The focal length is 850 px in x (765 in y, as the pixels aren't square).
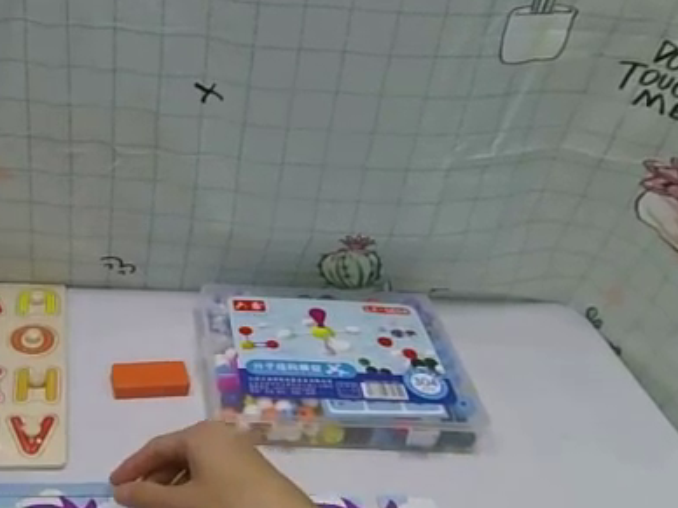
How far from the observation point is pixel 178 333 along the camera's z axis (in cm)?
74.1

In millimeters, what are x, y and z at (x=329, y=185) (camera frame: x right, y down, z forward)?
(-9, -63, 723)

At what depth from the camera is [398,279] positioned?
0.828m

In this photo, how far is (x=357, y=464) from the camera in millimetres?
675

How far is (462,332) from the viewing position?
856mm

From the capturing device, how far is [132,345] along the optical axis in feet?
2.343

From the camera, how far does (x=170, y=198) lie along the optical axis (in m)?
0.696

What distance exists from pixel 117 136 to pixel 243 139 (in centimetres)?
9.9

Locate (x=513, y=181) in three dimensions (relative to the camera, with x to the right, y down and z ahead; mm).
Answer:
(143, -70, 781)

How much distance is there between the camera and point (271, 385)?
2.194ft

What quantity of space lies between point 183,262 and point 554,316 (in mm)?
372

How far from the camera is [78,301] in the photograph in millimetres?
750

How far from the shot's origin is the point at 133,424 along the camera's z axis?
64.0 centimetres

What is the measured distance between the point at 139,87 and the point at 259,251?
8.27 inches

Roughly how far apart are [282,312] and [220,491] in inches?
10.38

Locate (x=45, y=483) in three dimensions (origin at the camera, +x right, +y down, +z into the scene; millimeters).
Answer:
(-202, 180, 580)
